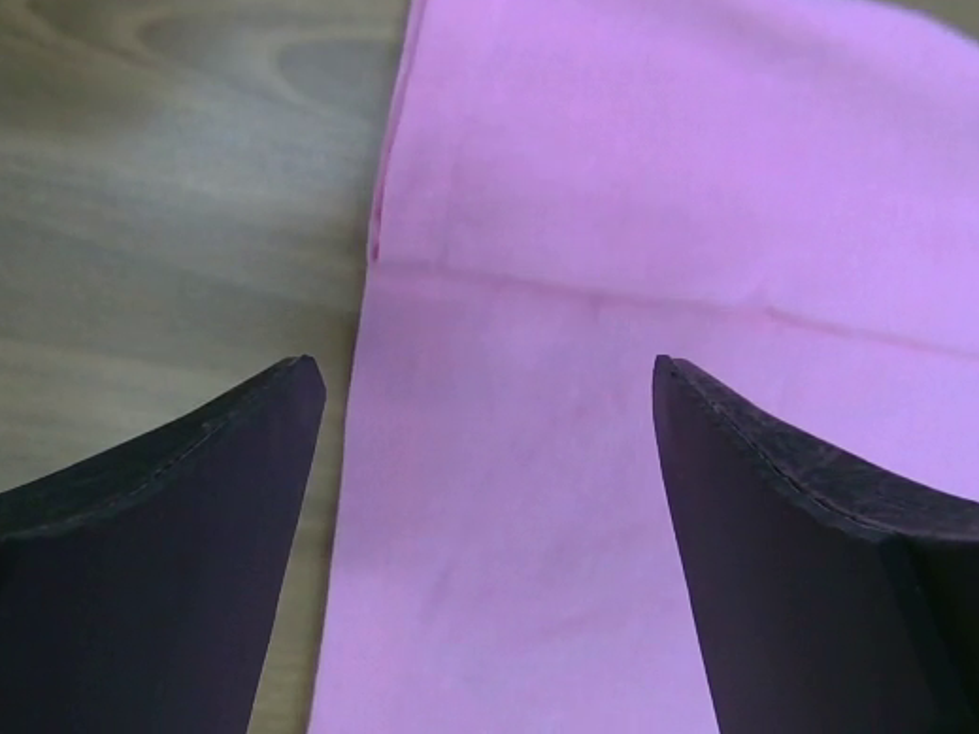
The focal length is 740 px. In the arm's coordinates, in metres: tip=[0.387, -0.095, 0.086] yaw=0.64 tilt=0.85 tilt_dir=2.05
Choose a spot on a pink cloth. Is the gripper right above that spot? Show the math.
Pink cloth: at (663, 150)
Going straight down, the gripper lands at: (452, 334)
Error right in the image: about 0.064 m
Error up in the image: about 0.054 m
Image right, in the arm's axes = (cos(yaw), sin(yaw)) = (cos(0.64), sin(0.64)) = (0.802, 0.597)
Image up, in the arm's axes = (-sin(yaw), cos(yaw)) = (-0.597, 0.802)
Move = error right * image right + error up * image up = 0.064 * (0.802, 0.597) + 0.054 * (-0.597, 0.802) = (0.019, 0.082) m
Target = tip + move = (0.387, -0.095) + (0.019, 0.082) = (0.406, -0.013) m
Length of the move = sqrt(0.019^2 + 0.082^2) = 0.084 m
Lined up (within 0.02 m)? 0.084 >= 0.02, so no
